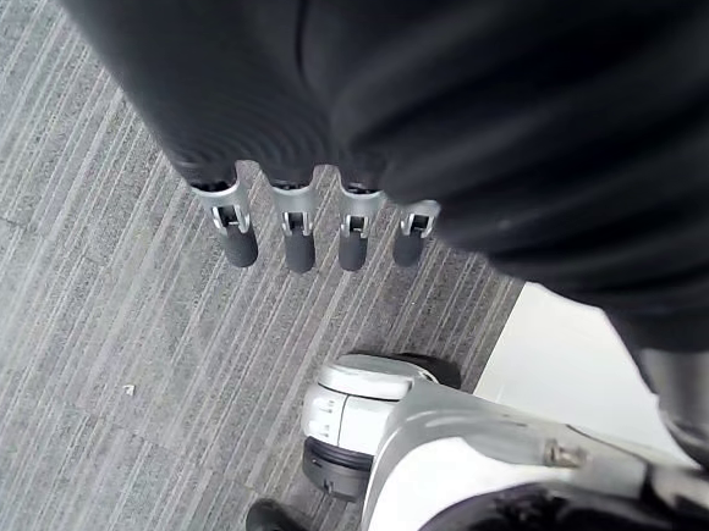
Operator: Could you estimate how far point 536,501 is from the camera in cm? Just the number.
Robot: 7.5
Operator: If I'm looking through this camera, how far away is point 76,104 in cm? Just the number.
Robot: 59.1
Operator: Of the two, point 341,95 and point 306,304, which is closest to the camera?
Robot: point 341,95
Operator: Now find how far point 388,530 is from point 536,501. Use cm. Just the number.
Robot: 8.3
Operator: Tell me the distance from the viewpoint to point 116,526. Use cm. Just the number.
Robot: 56.0
